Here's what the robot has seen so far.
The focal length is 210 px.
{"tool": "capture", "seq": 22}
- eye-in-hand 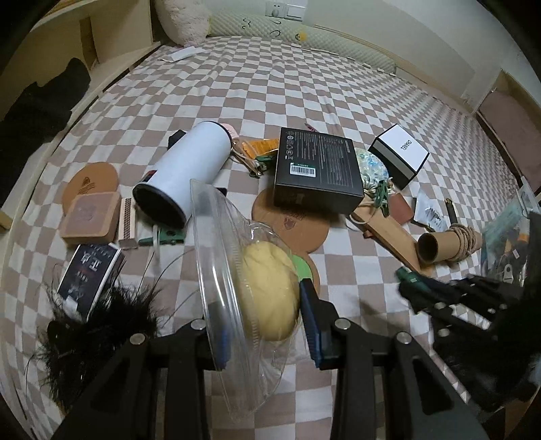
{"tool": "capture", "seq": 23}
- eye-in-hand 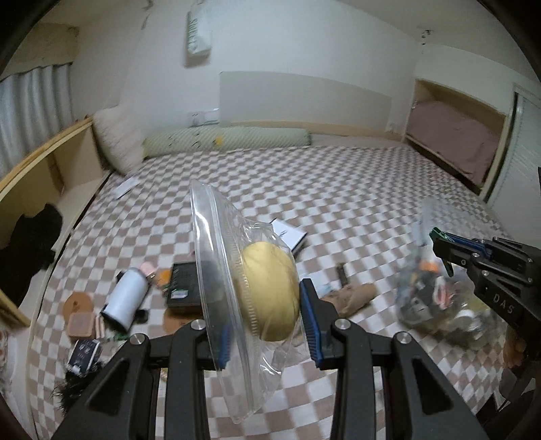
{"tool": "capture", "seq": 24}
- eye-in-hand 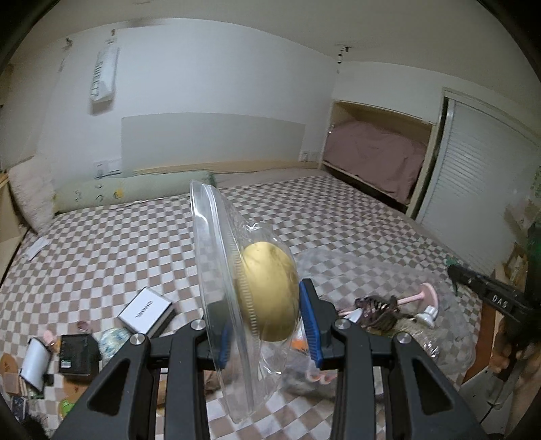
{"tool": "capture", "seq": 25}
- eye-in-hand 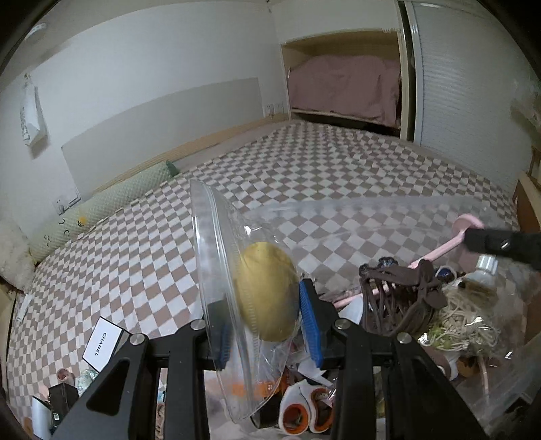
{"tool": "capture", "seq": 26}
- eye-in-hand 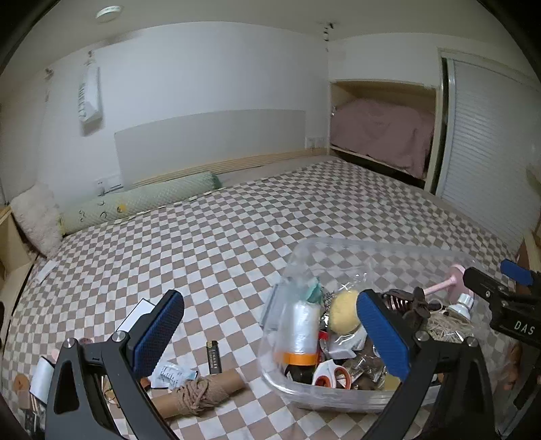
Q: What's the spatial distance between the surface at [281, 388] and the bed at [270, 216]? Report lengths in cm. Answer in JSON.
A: {"estimate_cm": 68}
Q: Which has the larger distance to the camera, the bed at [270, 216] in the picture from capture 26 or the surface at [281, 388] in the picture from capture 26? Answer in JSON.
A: {"estimate": "bed at [270, 216] in the picture from capture 26"}
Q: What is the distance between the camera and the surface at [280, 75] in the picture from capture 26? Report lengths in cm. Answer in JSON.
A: {"estimate_cm": 101}
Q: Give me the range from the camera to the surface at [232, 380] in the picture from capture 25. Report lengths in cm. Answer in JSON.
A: {"estimate_cm": 7}
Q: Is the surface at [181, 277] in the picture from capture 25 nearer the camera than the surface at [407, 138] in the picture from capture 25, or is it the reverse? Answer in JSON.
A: {"estimate": "surface at [181, 277] in the picture from capture 25"}
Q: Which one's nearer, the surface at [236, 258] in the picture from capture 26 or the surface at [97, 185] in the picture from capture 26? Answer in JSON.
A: {"estimate": "surface at [236, 258] in the picture from capture 26"}
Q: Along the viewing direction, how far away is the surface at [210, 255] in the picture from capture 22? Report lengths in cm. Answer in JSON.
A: {"estimate_cm": 8}
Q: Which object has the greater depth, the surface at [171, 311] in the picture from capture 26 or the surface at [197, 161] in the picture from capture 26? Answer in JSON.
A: {"estimate": "surface at [197, 161] in the picture from capture 26"}
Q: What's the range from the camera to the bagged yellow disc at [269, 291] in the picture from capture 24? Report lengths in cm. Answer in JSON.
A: {"estimate_cm": 10}
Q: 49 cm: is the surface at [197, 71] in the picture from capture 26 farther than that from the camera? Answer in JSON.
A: {"estimate": true}
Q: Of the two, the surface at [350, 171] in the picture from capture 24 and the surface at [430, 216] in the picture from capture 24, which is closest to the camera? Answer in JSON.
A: {"estimate": "surface at [430, 216] in the picture from capture 24"}
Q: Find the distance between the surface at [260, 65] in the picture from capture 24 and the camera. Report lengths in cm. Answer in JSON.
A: {"estimate_cm": 93}
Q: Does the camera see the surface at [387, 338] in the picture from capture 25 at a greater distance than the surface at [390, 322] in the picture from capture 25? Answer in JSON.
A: {"estimate": false}
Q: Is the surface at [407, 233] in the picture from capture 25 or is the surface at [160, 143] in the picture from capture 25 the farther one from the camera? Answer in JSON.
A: {"estimate": "surface at [160, 143] in the picture from capture 25"}
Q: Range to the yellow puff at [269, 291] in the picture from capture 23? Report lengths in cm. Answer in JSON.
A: {"estimate_cm": 10}
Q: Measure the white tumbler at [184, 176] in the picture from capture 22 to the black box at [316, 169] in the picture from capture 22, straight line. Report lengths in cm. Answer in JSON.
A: {"estimate_cm": 14}
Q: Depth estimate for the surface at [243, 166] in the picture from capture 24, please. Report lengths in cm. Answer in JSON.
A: {"estimate_cm": 126}
